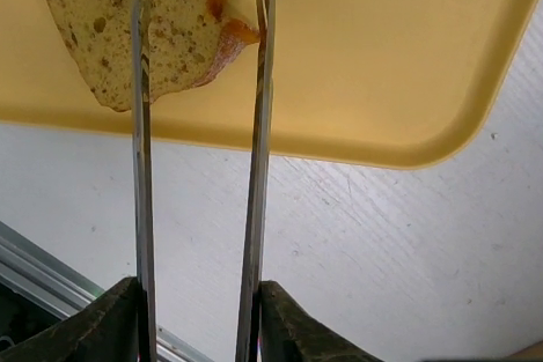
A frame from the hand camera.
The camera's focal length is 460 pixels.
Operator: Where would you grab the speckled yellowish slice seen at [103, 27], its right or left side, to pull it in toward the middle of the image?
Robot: right
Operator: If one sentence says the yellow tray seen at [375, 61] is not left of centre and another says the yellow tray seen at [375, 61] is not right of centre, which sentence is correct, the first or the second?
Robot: the first
